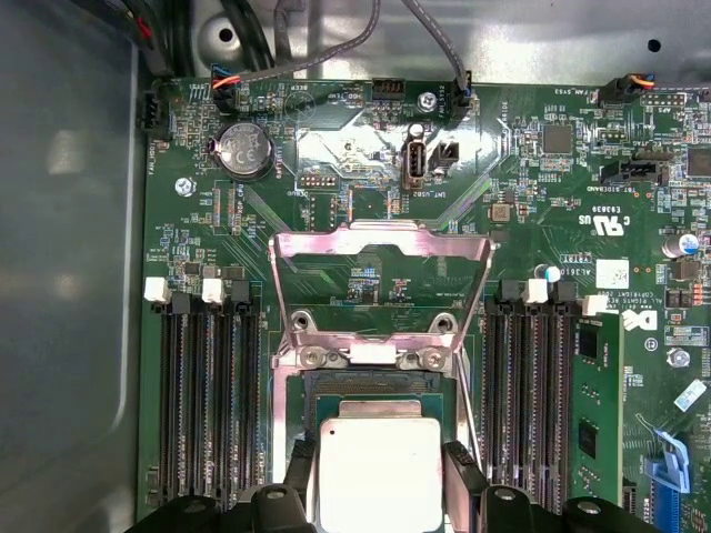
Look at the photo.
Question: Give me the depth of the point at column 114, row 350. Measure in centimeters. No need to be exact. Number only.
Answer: 16

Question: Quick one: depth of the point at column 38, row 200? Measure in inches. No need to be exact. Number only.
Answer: 5

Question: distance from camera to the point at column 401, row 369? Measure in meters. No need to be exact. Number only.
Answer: 0.17

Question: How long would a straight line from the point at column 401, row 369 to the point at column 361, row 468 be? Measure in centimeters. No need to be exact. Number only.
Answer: 4

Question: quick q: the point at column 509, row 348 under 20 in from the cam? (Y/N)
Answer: Y.

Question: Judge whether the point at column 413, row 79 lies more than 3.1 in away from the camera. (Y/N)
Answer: Y.

